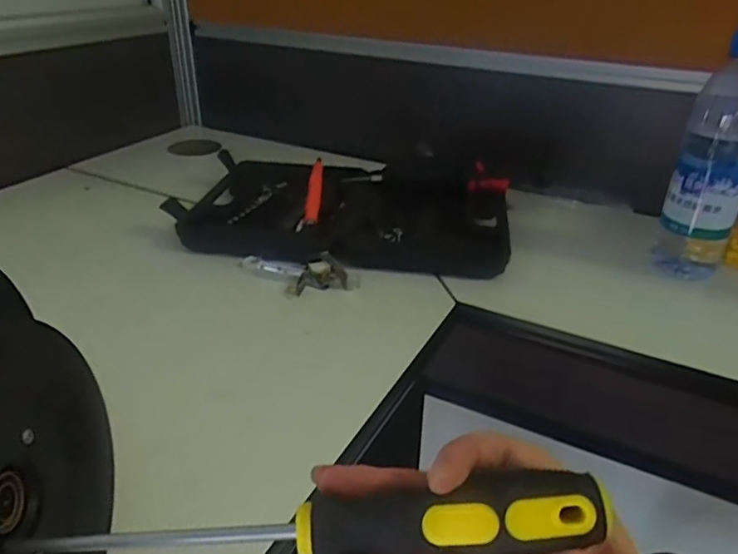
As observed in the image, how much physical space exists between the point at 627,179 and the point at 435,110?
25.6cm

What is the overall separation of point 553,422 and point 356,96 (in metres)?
0.54

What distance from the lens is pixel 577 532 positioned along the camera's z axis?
7.53 inches

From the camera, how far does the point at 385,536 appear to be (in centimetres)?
19.9

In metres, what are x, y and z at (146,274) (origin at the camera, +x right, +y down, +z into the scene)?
(-0.216, -0.003, 0.568)

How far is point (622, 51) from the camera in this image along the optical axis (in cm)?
66.3

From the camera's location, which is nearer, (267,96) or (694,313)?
(694,313)

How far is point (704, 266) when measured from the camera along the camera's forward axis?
0.57 meters

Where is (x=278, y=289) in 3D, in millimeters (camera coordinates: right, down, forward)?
(-84, 12, 545)

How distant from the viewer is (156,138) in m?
0.92

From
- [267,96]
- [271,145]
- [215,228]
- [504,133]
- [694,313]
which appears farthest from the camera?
[267,96]

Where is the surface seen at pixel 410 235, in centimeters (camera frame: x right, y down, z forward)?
(4.3, -4.3, 61.7)

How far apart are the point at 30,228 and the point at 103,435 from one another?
46.7cm

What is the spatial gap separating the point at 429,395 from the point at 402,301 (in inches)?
6.02

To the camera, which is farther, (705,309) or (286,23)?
(286,23)

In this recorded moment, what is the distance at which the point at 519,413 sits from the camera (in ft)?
1.94

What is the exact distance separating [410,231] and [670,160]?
29.8 cm

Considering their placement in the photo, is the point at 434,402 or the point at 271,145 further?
the point at 271,145

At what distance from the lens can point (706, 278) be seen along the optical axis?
0.57 m

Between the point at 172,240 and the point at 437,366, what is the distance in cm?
30.4

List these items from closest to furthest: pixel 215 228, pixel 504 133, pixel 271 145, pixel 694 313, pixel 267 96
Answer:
pixel 694 313
pixel 215 228
pixel 504 133
pixel 271 145
pixel 267 96

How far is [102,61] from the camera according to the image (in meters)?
0.82

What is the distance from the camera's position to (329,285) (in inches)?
21.60
